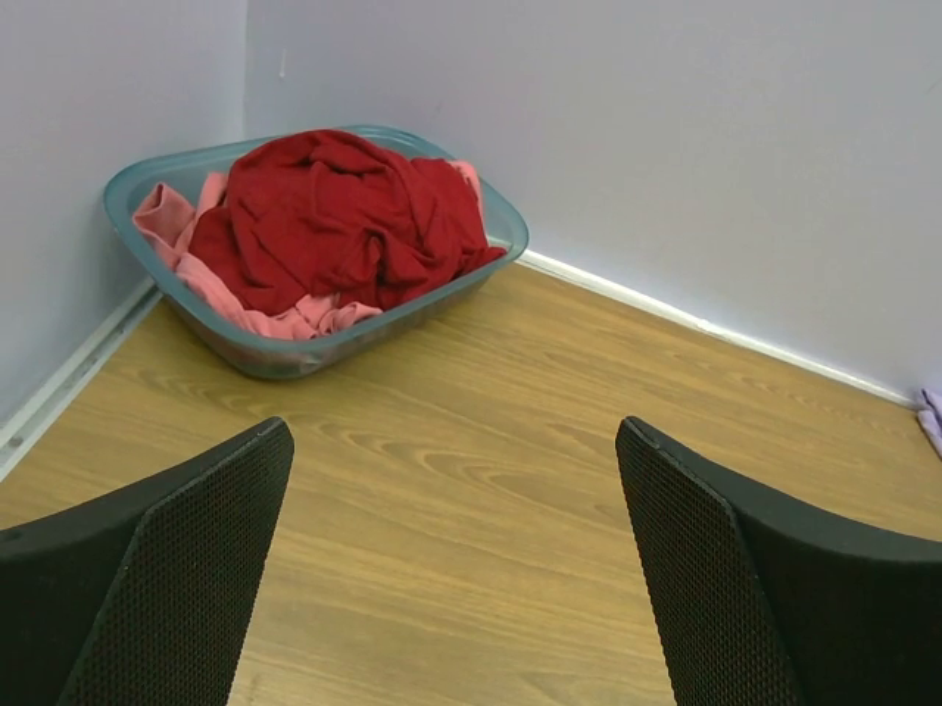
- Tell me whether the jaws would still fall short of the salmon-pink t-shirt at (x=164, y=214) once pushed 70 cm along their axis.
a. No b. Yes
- a
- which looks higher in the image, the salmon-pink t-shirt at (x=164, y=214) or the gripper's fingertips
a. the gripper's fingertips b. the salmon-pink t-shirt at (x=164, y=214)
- b
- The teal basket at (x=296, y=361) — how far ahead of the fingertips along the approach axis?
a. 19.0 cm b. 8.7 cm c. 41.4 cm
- a
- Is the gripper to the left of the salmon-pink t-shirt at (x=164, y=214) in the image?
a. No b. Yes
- a
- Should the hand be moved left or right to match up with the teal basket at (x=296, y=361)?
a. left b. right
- a
